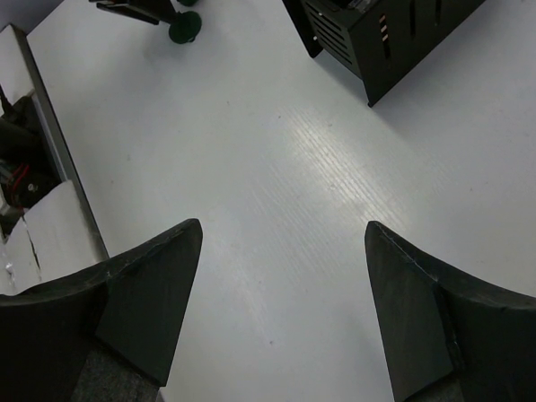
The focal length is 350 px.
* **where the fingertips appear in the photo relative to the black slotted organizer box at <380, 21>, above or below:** below
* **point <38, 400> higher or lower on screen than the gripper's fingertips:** lower
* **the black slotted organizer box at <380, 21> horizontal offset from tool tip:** right 73 mm
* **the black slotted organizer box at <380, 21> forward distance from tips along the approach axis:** 203 mm
